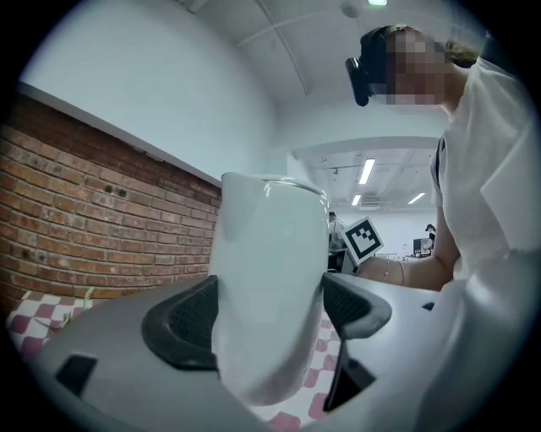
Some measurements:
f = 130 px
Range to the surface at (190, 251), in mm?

700

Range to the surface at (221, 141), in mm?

756

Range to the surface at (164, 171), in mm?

561

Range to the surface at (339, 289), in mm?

64

